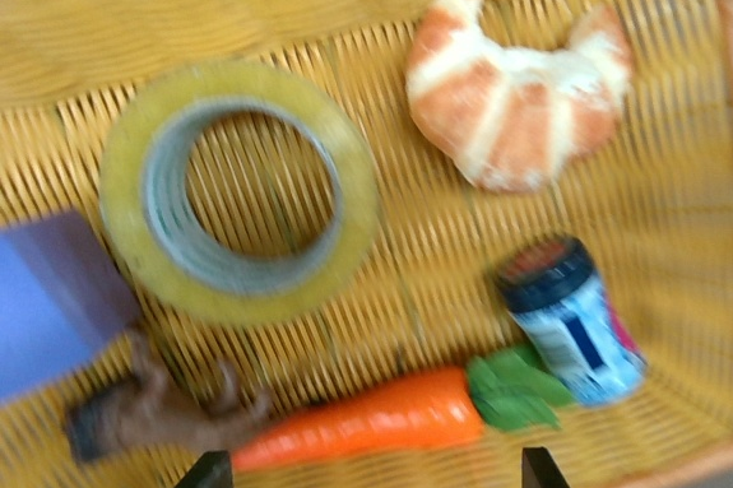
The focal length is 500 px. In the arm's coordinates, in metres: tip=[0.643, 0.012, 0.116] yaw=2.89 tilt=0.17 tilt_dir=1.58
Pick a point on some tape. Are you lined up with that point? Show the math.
Tape: at (219, 284)
Going straight down, the gripper lands at: (379, 326)
Error right in the picture ~ -0.069 m
Error up in the picture ~ 0.039 m
Picture right, in the arm's axes = (cos(yaw), sin(yaw)) = (cos(2.89), sin(2.89)) = (-0.969, 0.249)
Picture up, in the arm's axes = (-sin(yaw), cos(yaw)) = (-0.249, -0.969)
Move = error right * picture right + error up * picture up = -0.069 * (-0.969, 0.249) + 0.039 * (-0.249, -0.969) = (0.057, -0.055) m
Target = tip + move = (0.643, 0.012) + (0.057, -0.055) = (0.700, -0.043) m
Length of the move = sqrt(0.057**2 + (-0.055)**2) = 0.079 m
Lined up (within 0.02 m)? 0.079 >= 0.02, so no
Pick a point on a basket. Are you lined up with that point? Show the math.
Basket: at (669, 205)
Going straight down, the gripper lands at: (379, 326)
Error right in the picture ~ 0.146 m
Error up in the picture ~ 0.067 m
Picture right, in the arm's axes = (cos(yaw), sin(yaw)) = (cos(2.89), sin(2.89)) = (-0.969, 0.249)
Picture up, in the arm's axes = (-sin(yaw), cos(yaw)) = (-0.249, -0.969)
Move = error right * picture right + error up * picture up = 0.146 * (-0.969, 0.249) + 0.067 * (-0.249, -0.969) = (-0.158, -0.029) m
Target = tip + move = (0.643, 0.012) + (-0.158, -0.029) = (0.485, -0.017) m
Length of the move = sqrt((-0.158)**2 + (-0.029)**2) = 0.161 m
Lined up (within 0.02 m)? 0.161 >= 0.02, so no
